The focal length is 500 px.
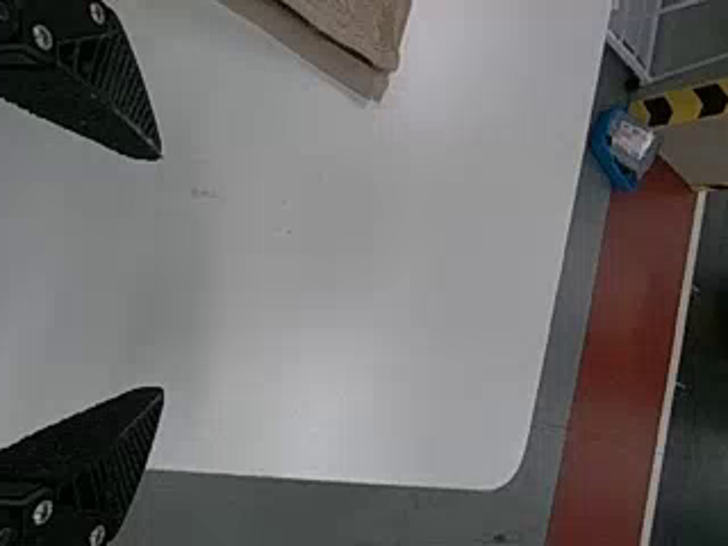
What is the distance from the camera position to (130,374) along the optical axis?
23.5 cm

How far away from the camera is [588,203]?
199.2 centimetres

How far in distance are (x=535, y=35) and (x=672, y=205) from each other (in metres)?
2.477

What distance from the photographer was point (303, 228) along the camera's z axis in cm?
28.9

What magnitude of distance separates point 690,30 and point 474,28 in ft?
7.253

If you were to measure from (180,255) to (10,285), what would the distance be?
0.073 meters

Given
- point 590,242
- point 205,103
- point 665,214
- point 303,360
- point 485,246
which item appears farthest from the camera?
point 665,214

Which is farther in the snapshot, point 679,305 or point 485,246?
point 679,305

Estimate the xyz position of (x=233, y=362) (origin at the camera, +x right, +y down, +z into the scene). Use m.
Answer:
(-0.071, 0.049, 0.266)

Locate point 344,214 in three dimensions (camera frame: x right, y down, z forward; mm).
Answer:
(-12, -36, 306)

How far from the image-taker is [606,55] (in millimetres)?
2017

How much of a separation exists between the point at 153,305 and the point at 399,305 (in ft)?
0.520

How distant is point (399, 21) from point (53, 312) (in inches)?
9.96

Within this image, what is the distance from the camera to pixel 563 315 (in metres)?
1.908

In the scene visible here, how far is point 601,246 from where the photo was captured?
206.8cm

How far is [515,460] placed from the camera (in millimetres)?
416

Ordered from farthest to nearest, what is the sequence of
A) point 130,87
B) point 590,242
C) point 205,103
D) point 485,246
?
1. point 590,242
2. point 485,246
3. point 205,103
4. point 130,87

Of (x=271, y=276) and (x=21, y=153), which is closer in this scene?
(x=21, y=153)

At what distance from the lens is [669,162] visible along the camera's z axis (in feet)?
7.811

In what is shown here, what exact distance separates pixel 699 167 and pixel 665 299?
2.120 feet

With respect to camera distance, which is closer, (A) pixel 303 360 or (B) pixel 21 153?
(B) pixel 21 153

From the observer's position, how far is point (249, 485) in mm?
1156

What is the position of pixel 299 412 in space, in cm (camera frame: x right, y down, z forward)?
(-3.9, 8.3, 29.2)
